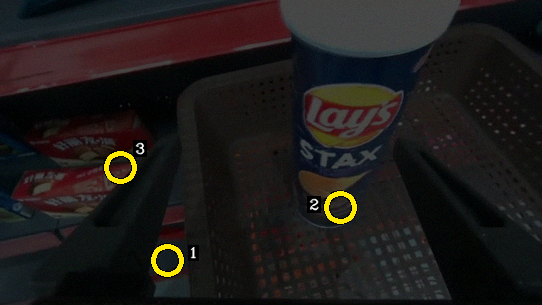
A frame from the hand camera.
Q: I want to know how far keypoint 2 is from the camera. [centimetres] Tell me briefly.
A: Somewhere near 23.6 centimeters.
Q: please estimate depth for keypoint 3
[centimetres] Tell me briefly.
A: Roughly 51.1 centimeters.
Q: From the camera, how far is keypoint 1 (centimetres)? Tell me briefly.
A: 70.4 centimeters from the camera.
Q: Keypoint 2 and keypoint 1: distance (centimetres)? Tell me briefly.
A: Close to 61.2 centimeters.
